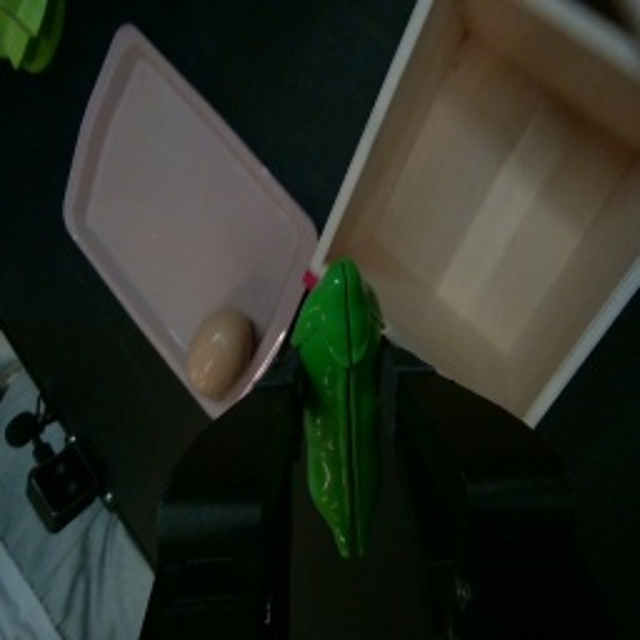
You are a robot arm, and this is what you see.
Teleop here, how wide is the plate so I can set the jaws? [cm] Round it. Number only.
24

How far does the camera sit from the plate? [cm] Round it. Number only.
33

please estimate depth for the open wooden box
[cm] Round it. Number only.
23

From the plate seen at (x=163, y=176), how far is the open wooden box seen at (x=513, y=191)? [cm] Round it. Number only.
27

